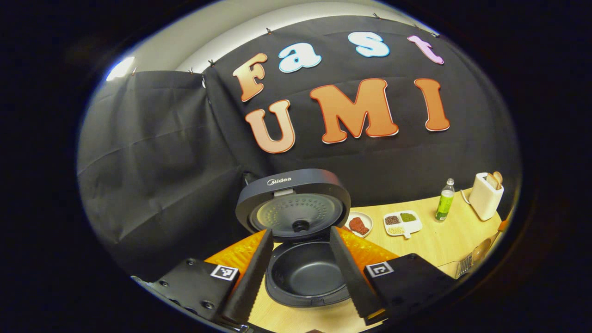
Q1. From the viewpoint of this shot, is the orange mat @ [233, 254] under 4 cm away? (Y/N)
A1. N

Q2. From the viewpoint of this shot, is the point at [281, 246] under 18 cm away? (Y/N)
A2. N

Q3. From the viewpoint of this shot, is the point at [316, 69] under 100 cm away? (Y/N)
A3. Y

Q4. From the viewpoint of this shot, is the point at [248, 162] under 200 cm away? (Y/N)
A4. Y

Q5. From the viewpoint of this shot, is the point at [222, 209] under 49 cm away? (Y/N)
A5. N

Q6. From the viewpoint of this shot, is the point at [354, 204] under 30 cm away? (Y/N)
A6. N

